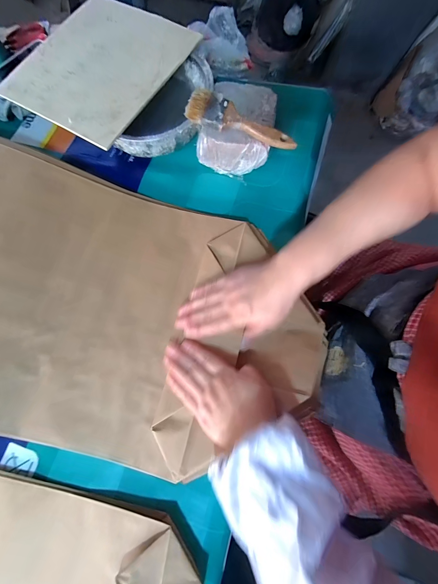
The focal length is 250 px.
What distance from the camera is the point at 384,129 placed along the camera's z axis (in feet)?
4.071

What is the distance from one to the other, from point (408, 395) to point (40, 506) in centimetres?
43.2

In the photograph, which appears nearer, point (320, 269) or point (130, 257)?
point (320, 269)

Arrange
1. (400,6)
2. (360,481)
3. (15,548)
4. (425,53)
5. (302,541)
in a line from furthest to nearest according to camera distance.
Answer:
(425,53) → (400,6) → (360,481) → (15,548) → (302,541)

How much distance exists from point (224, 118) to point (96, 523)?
57.3 centimetres

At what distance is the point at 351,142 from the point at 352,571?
1.585 metres

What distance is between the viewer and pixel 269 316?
0.314 m

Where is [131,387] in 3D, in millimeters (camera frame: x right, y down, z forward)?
(-118, 126, 321)

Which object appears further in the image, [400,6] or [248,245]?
[400,6]

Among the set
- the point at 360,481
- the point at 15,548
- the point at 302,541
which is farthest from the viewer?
the point at 360,481

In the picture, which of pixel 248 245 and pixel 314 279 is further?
pixel 248 245

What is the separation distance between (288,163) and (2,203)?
1.544ft

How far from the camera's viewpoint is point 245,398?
28.3 cm

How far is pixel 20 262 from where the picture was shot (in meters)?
0.320

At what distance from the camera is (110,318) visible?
0.336 meters

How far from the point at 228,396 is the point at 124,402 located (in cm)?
13.9

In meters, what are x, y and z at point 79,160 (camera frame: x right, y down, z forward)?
(-0.257, -0.243, 0.427)

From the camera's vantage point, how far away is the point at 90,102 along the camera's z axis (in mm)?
370

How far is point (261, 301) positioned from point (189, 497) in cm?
27.5

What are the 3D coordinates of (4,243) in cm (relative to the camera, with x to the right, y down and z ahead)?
(-30.2, -6.8, 32.1)

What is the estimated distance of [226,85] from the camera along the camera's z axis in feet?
1.385

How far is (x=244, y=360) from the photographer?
33.7 centimetres

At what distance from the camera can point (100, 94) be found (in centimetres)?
37.2
